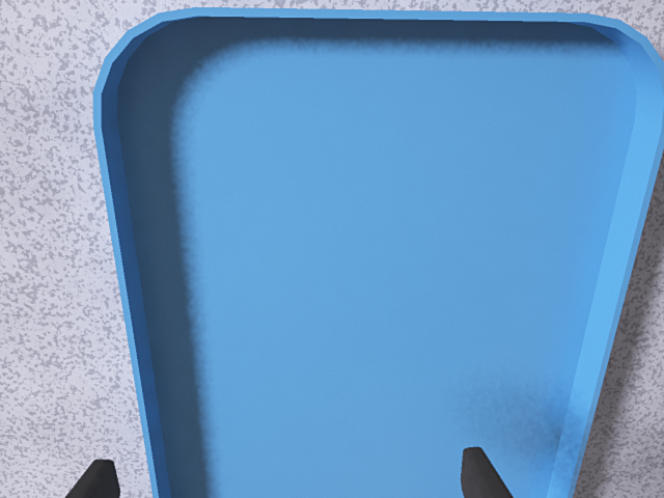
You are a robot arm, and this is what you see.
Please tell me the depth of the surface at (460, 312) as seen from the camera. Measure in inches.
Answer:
Maybe 8.7 inches.
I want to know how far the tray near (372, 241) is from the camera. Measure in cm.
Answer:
About 20.7 centimetres.
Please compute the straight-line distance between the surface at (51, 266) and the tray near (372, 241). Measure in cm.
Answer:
Estimated: 12.5 centimetres.
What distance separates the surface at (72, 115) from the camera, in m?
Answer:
Depth: 0.186 metres.
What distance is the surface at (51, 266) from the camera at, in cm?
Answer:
It's 20.8 centimetres away.
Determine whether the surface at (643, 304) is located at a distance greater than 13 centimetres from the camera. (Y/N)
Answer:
Y.
